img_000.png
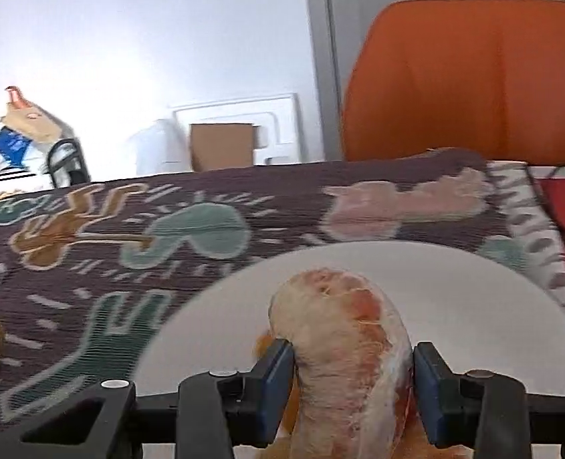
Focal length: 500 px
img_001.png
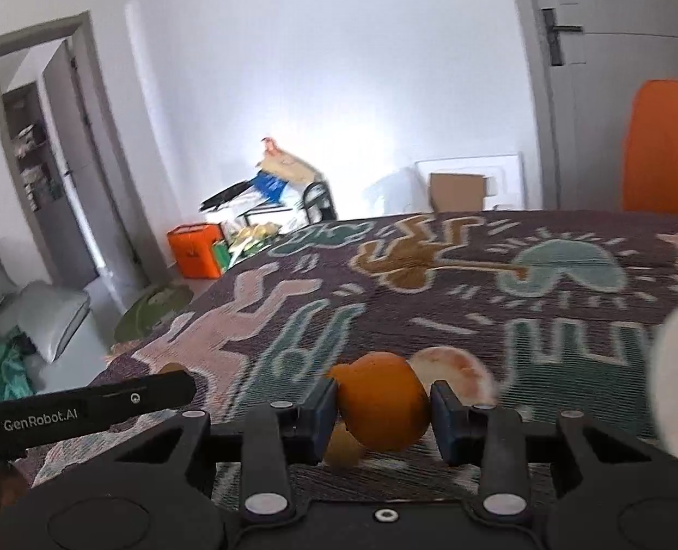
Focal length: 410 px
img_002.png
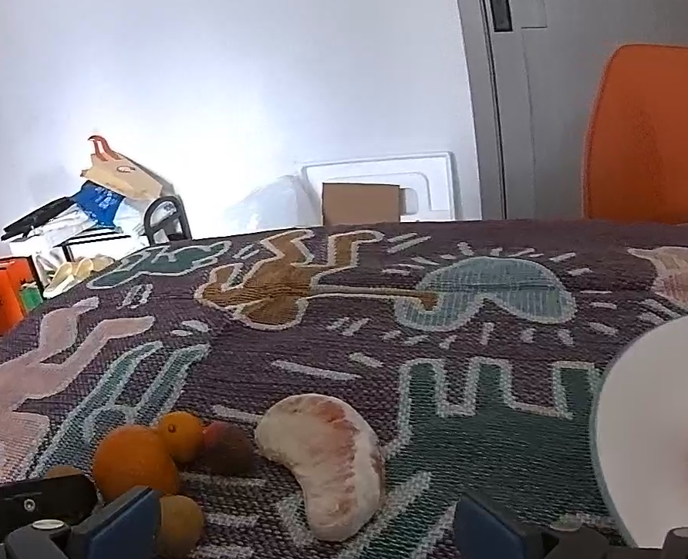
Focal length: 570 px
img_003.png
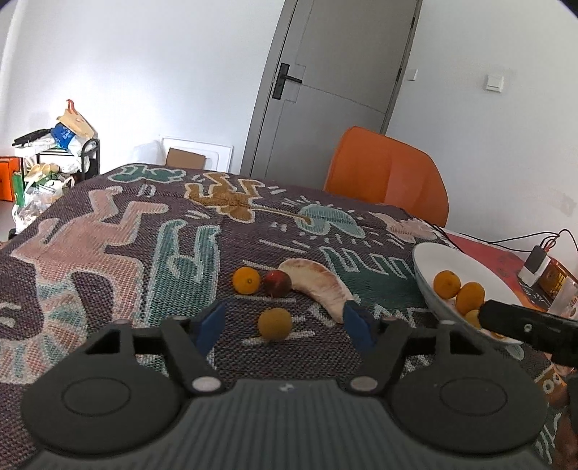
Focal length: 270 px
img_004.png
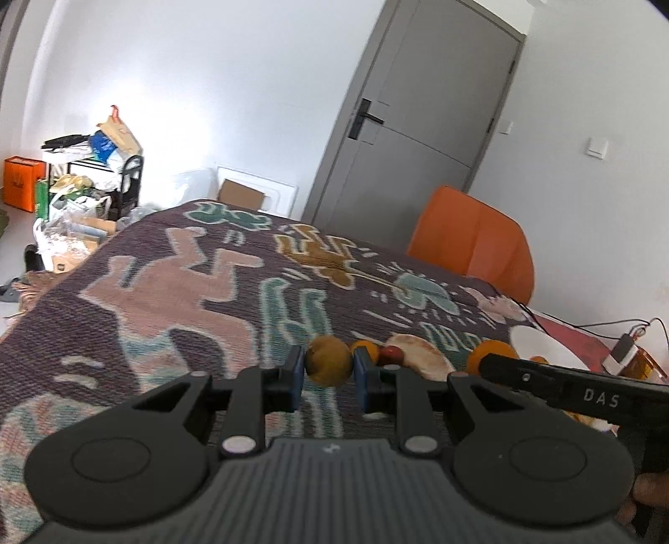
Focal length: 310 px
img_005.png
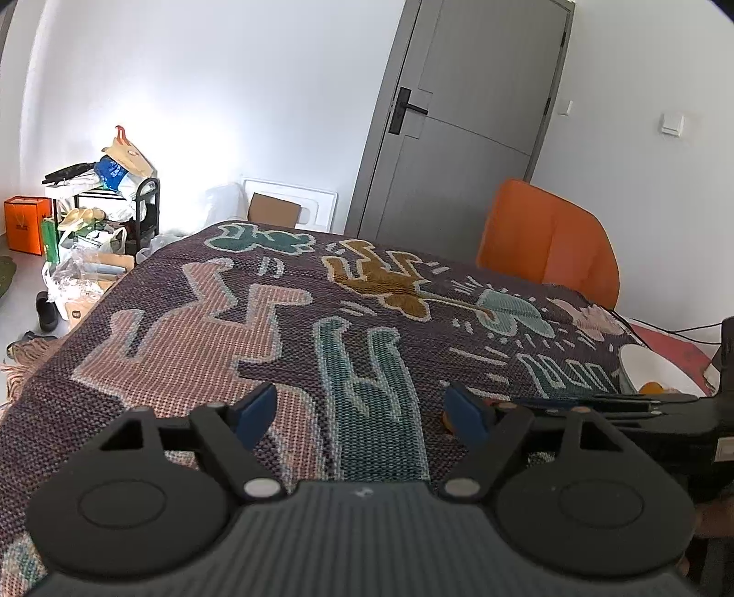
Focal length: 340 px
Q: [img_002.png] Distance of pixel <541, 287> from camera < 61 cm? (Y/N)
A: Y
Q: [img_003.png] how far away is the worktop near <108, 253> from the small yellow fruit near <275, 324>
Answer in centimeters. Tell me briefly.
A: roughly 17.2 cm
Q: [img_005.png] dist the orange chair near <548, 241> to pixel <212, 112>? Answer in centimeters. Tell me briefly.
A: Estimated: 152.1 cm.
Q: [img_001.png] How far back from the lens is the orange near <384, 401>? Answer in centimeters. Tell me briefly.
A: I'd say 11.8 cm.
